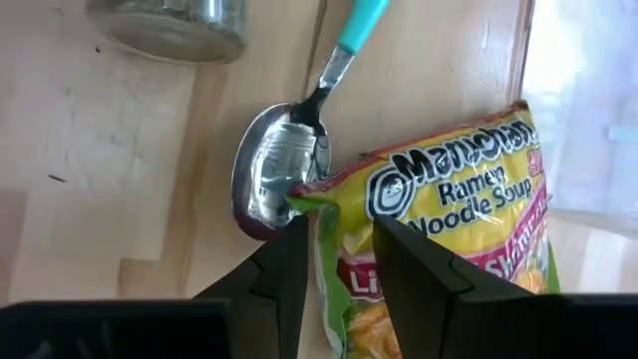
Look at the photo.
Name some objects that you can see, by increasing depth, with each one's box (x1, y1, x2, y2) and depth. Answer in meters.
1. glass jar: [87, 0, 246, 63], 0.090 m
2. metal spoon: [231, 0, 390, 240], 0.122 m
3. ramen noodle packet: [289, 101, 555, 359], 0.128 m
4. clear plastic container: [523, 0, 638, 292], 0.207 m

